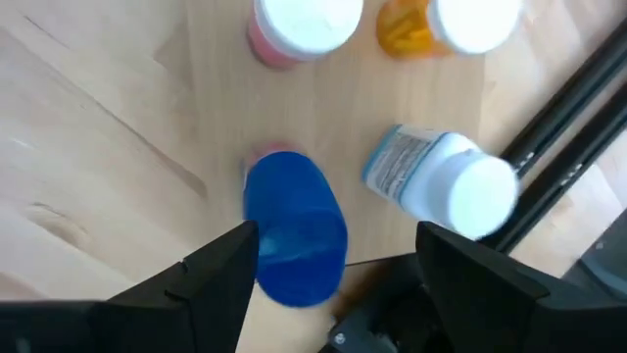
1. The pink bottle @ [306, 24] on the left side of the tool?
yes
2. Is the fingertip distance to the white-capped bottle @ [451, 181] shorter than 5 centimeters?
no
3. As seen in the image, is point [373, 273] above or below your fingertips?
below
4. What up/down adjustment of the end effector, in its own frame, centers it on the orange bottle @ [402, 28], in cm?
7.2 up
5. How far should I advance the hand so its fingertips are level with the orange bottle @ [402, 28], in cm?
9.5
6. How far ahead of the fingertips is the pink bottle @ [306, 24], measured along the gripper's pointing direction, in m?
0.028
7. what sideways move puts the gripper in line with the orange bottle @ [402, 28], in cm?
3.9 to the right
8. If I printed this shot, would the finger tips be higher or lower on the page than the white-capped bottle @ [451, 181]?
lower
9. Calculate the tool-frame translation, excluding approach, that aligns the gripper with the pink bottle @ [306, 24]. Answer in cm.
1.2 to the left / 6.8 up
